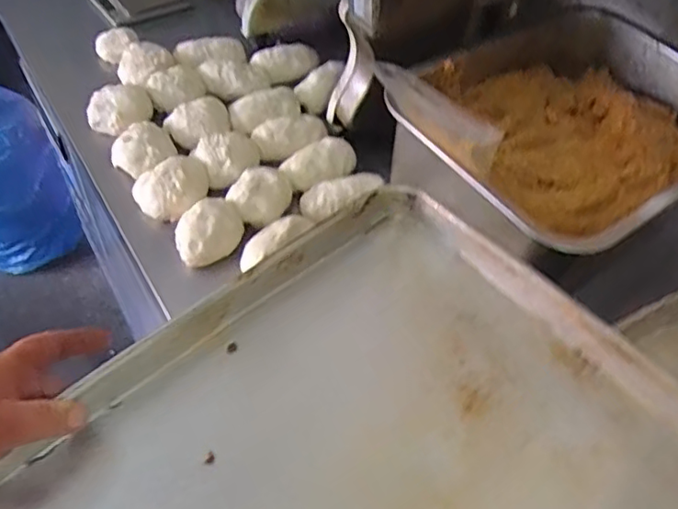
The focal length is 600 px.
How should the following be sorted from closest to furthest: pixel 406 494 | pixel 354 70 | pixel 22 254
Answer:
1. pixel 406 494
2. pixel 354 70
3. pixel 22 254

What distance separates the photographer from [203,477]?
37.4 centimetres

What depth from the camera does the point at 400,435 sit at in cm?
39.6

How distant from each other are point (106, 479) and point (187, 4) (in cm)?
79.6

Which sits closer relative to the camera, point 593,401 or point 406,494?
point 406,494

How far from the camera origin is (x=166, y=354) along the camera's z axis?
0.412m

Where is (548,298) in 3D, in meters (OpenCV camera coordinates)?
(0.160, 0.033, 0.461)

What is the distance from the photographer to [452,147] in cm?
51.2

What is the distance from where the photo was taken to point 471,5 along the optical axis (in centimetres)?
69.2

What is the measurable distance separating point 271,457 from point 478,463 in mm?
133

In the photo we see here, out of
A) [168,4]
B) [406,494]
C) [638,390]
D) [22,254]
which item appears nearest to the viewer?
[406,494]

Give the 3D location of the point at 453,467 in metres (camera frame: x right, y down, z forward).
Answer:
(0.073, 0.136, 0.386)

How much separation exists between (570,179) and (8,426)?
55.5 cm

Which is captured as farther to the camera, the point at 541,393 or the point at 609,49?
the point at 609,49

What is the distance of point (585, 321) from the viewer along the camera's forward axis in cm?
44.2

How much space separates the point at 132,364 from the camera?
1.306 feet

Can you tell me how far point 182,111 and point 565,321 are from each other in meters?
0.513

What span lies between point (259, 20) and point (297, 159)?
0.285m

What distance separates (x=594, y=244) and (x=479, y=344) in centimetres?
13.7

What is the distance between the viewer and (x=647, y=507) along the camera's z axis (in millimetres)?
389

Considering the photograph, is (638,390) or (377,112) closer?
(638,390)

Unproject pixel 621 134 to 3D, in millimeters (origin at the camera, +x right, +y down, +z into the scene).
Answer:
(305, -130, 654)

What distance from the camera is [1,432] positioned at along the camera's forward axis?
0.343 metres
